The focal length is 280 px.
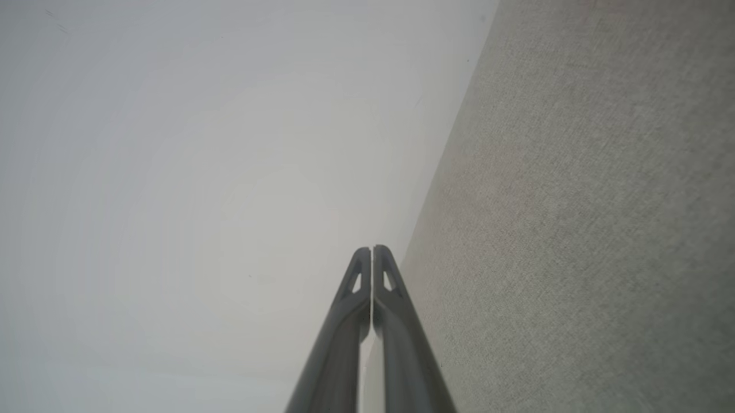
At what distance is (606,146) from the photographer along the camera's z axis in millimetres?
143

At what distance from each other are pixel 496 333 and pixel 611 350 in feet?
0.268

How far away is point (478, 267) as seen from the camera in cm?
23.6

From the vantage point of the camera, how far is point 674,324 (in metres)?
0.105

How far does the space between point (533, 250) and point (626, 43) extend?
0.124 meters

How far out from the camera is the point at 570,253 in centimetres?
15.5

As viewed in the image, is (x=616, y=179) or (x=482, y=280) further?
(x=482, y=280)

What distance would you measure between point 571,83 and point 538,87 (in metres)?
0.032

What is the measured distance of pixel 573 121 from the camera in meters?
0.166

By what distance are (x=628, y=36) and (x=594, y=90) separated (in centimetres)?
2.9

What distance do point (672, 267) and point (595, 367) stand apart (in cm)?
6.1

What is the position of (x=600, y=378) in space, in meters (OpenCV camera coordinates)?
(0.112, 0.083, 0.130)

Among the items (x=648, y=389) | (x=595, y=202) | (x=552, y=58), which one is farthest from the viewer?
(x=552, y=58)

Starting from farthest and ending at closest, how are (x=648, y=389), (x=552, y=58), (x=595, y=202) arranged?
1. (x=552, y=58)
2. (x=595, y=202)
3. (x=648, y=389)

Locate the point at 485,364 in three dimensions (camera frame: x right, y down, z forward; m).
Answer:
(0.089, 0.119, 0.209)

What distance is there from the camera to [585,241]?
14.7 centimetres

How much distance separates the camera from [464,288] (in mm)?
252

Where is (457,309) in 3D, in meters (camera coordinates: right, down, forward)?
(0.083, 0.095, 0.258)

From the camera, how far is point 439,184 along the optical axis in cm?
36.6

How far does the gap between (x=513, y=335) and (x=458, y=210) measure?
134 mm

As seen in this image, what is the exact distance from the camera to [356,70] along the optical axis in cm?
44.7

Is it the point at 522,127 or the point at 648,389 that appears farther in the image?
the point at 522,127

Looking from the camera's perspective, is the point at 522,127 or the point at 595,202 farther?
the point at 522,127
